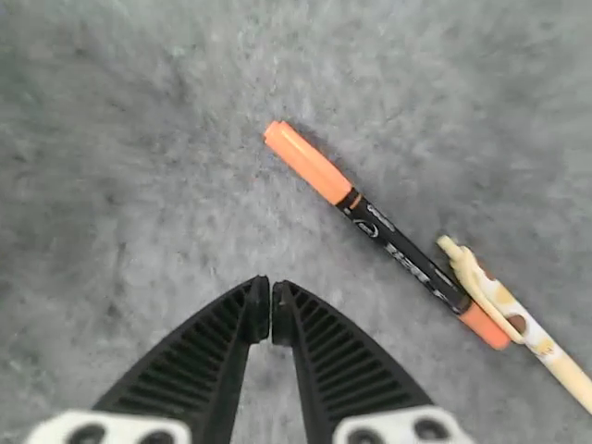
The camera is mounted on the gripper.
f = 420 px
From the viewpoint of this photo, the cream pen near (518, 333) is 191 millimetres away.
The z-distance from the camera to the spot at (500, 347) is 192 millimetres.
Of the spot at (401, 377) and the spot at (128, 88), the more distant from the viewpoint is the spot at (128, 88).
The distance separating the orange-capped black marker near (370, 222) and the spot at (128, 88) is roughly 116 millimetres.
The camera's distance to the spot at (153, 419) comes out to 74 millimetres.
